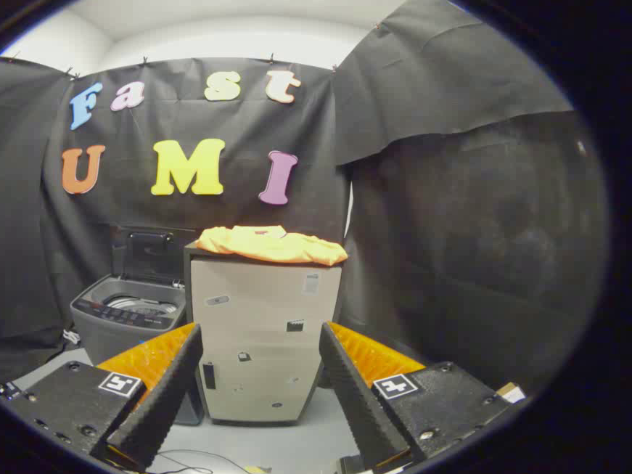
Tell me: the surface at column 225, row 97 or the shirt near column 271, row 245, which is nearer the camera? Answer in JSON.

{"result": "shirt near column 271, row 245"}

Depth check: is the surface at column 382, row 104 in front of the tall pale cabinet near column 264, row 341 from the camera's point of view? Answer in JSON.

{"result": false}

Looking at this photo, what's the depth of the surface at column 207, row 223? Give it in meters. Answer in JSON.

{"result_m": 1.018}

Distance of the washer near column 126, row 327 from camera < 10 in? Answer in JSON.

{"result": false}

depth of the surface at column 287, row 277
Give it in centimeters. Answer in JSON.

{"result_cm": 52.7}

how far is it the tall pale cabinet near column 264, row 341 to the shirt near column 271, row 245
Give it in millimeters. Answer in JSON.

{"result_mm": 292}

